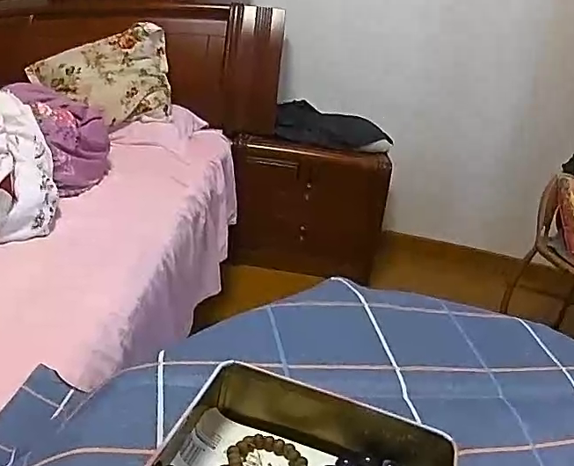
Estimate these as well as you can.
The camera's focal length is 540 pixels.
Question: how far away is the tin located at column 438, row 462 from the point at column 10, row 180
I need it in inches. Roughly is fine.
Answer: 36

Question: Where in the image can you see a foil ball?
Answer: No foil ball in view

